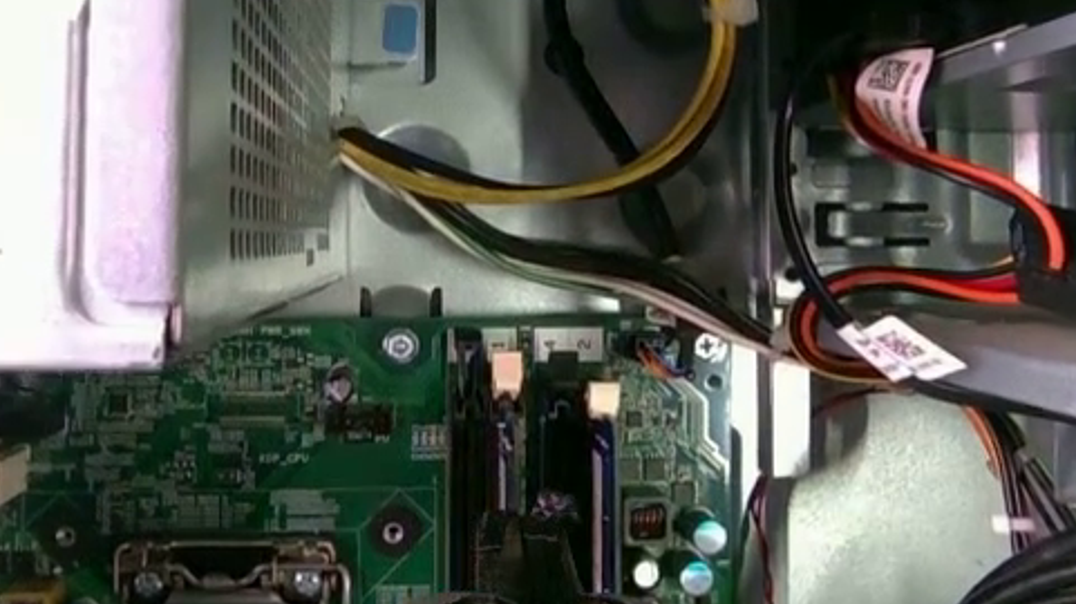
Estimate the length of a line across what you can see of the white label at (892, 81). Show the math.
Physical size ≈ 1.4 cm
Edge pixels: (889, 130), (895, 52)
Size in pixels = √((895 − 889)² + (130 − 52)²) = 78 px
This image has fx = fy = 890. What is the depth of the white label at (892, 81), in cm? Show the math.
Depth = focal length × physical size / size in pixels = 890 × 1.4 / 78 = 16.0 cm
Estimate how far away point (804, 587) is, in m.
0.225
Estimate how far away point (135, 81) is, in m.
0.068
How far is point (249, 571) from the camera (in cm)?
20.2
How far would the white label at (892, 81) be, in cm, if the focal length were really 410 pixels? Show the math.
Depth = focal length × physical size / size in pixels = 410 × 1.4 / 78 = 7.4 cm
